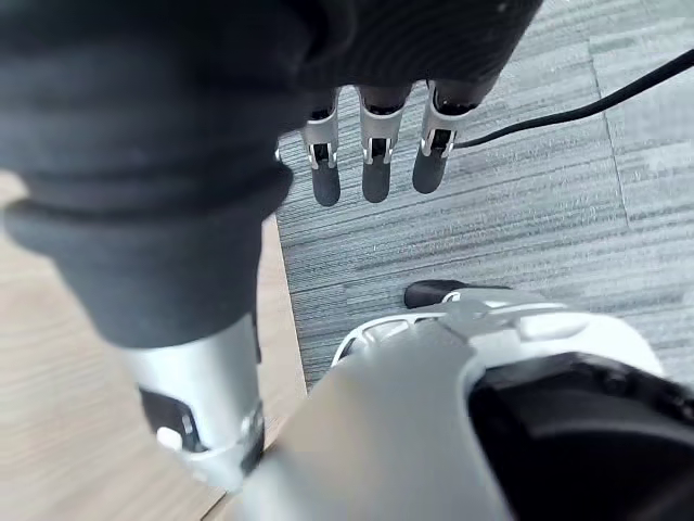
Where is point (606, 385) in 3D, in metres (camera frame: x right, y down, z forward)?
(0.075, 0.032, 0.091)

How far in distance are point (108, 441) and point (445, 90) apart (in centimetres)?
34.6

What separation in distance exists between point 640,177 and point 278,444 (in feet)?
2.15

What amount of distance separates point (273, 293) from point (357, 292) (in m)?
0.16

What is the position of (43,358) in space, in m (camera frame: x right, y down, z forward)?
(-0.216, 0.063, 0.241)

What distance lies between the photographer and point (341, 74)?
61mm

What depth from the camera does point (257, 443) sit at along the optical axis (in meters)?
0.08

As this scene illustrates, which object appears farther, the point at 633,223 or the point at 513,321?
the point at 633,223

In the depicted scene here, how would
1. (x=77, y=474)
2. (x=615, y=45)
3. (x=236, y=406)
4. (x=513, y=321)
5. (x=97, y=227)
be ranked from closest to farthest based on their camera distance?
(x=97, y=227)
(x=236, y=406)
(x=513, y=321)
(x=77, y=474)
(x=615, y=45)

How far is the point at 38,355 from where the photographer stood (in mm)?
238

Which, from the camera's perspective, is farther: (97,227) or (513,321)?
(513,321)

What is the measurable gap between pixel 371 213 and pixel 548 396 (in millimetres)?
581

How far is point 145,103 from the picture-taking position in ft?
0.13

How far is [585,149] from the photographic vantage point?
1.690 feet

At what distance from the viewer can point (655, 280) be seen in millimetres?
495

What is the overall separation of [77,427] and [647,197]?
753mm

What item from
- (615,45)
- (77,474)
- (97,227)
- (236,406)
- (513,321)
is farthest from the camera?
(615,45)

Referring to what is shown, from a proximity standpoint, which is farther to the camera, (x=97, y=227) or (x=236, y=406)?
(x=236, y=406)

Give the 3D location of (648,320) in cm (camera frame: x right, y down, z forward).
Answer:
(47.7, 7.4, 49.9)

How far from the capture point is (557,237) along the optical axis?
1.740ft

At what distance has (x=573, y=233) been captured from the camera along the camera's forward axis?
1.719 ft

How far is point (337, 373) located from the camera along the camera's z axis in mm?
99

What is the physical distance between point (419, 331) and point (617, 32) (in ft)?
2.23
